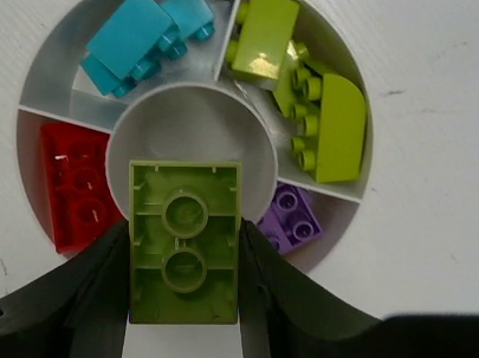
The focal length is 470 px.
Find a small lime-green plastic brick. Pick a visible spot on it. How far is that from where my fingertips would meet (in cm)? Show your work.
Where the fingertips would meet: at (186, 229), depth ≈ 14.9 cm
Small lime-green plastic brick: at (186, 203), depth ≈ 13.7 cm
Ahead = object depth - fingertip depth = 13.7 - 14.9 = -1.2 cm
Right of the fingertips ≈ 0.0 cm
Down from the fingertips ≈ -0.9 cm
Distance = sqrt(ahead^2 + right^2 + down^2) = sqrt((-1.2)^2 + 0.0^2 + (-0.9)^2) = 1.5 cm
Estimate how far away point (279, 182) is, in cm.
20.7
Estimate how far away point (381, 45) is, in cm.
26.7
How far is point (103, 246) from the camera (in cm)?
11.8
